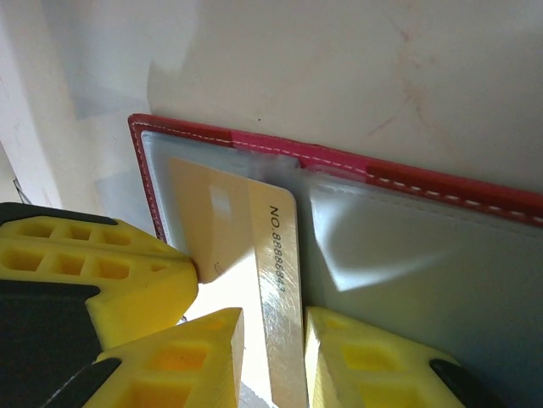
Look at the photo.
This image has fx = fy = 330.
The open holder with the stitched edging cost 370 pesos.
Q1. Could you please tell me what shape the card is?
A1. Rectangular with rounded corners

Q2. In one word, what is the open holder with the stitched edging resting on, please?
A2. Surface

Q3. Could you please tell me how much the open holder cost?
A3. 370 pesos

Q4. Depth reading at the gold card @ (230, 221)? Roughly is fine.
A4. 96 mm.

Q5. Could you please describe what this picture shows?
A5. Yellow and black gripper fingers are reaching toward a gold card in a clear pocket of an open holder with red and pink stitched edging, lying on a pale surface.

